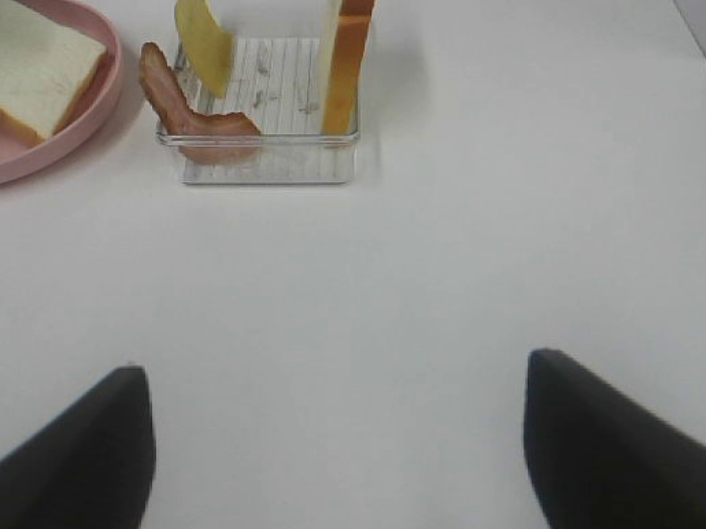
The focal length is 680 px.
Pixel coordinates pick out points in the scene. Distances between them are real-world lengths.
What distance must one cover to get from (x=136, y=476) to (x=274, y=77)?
46.6 cm

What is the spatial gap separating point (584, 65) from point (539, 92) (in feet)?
0.168

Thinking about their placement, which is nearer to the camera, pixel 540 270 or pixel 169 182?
pixel 540 270

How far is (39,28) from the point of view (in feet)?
1.629

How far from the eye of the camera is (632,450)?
0.087 m

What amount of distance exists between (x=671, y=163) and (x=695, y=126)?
47mm

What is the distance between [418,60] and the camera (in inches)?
21.65

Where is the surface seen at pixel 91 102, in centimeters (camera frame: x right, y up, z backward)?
(-19.9, 12.4, -51.2)

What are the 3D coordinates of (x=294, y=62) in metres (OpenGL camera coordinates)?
(-0.048, 0.165, -0.550)

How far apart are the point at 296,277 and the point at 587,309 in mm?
173

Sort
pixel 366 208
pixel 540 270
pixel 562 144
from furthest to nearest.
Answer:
pixel 562 144, pixel 366 208, pixel 540 270

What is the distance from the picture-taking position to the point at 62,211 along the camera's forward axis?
0.456m

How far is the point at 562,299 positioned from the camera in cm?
41.4

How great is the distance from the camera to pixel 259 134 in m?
0.446

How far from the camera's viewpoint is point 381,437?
0.363m

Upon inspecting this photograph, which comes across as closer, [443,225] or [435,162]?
[443,225]

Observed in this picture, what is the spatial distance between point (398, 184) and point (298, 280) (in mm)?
103

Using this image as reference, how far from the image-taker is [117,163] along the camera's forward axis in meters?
0.482

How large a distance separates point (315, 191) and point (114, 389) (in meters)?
0.369

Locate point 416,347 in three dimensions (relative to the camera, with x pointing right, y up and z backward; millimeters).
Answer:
(36, -47, -394)

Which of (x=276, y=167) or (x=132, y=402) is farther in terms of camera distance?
(x=276, y=167)

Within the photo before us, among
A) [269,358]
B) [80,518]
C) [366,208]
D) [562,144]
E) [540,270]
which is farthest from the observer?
[562,144]

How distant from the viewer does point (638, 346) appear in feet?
1.296
